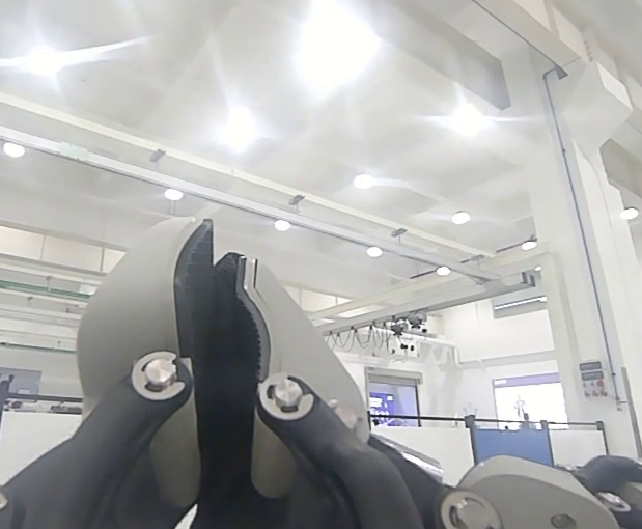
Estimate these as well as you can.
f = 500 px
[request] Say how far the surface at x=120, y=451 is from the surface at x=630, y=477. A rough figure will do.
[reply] 17 centimetres
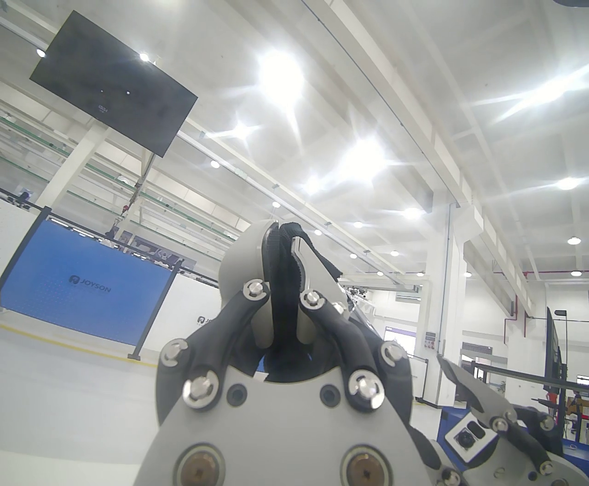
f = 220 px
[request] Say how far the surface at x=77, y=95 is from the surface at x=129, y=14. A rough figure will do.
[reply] 339 centimetres
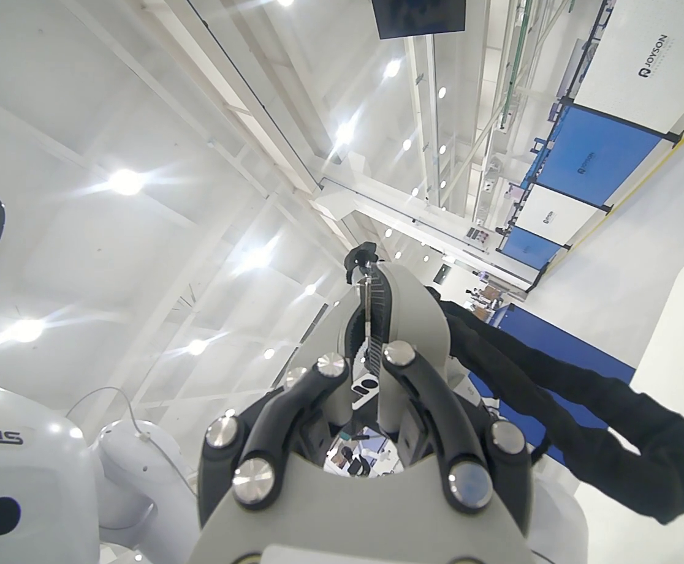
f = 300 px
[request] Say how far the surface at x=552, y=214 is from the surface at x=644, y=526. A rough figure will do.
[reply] 492 centimetres
